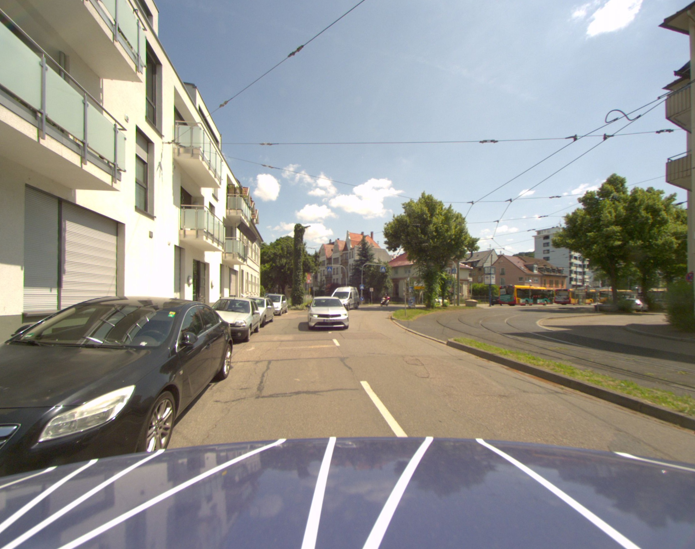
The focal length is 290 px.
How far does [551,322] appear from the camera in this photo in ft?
66.8

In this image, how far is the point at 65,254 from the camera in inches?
236

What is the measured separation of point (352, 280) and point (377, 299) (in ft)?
39.7

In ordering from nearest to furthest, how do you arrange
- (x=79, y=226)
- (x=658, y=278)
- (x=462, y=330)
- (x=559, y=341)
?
(x=79, y=226)
(x=559, y=341)
(x=462, y=330)
(x=658, y=278)

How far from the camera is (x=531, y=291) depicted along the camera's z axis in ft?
144

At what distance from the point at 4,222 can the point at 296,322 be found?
13.1 meters

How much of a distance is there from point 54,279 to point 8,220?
1.51 meters

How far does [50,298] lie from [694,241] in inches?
817

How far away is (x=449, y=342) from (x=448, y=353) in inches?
78.9

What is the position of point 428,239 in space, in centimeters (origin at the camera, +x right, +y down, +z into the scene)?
(750, -325, 2762)

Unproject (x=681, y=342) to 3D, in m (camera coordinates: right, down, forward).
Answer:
(12.81, 2.65, 11.53)

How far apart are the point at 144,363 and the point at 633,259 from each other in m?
42.3

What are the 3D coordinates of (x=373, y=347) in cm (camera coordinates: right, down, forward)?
(79, 234, 896)

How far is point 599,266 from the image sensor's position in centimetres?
3260

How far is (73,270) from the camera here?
20.3 feet

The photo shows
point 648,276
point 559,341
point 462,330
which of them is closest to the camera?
point 559,341

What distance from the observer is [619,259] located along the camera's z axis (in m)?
31.4

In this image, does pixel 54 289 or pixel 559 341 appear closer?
pixel 54 289

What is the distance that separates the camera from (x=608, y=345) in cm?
1083

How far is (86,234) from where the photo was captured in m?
6.67

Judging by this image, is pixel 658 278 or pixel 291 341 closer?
pixel 291 341

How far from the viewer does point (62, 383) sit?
2196mm

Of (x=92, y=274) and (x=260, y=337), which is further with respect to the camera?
(x=260, y=337)
